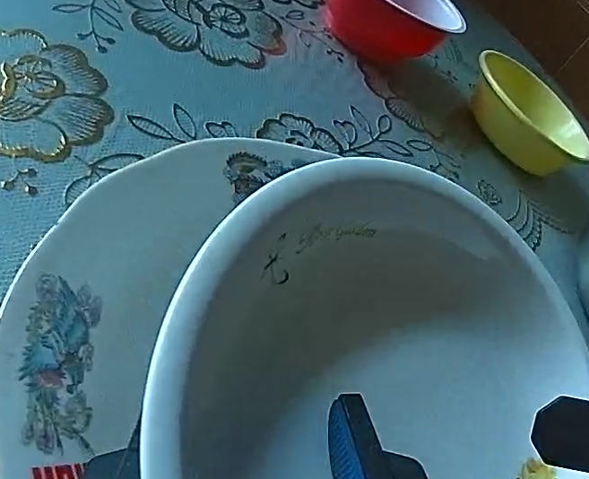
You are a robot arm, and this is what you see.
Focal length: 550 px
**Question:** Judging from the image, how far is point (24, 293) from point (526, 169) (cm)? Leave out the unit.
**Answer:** 36.0

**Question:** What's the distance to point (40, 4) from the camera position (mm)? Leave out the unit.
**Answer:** 254

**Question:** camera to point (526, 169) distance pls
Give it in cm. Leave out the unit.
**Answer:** 38.3

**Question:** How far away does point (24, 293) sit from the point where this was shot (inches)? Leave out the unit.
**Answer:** 4.7

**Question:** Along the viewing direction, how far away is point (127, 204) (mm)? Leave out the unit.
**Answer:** 152

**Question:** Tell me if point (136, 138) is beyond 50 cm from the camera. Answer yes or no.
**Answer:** No.

